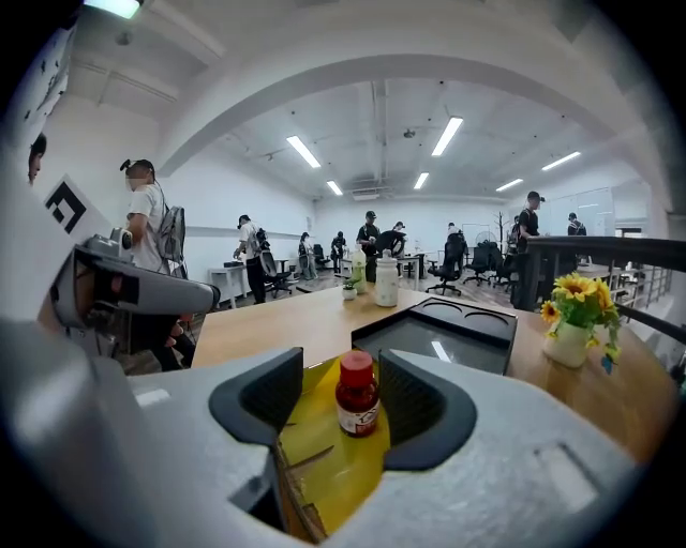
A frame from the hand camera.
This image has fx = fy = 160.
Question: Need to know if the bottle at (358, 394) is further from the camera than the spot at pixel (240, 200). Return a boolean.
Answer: False

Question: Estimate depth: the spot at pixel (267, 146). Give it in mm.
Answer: Approx. 2783 millimetres

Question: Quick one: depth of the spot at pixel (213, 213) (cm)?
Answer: Approx. 242.6 centimetres

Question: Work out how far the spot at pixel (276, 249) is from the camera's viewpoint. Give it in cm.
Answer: Approx. 424.6 centimetres

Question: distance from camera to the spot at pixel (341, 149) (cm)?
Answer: Approx. 342.0 centimetres

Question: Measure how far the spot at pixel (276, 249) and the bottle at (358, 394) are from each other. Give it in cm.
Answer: Approx. 455.9 centimetres

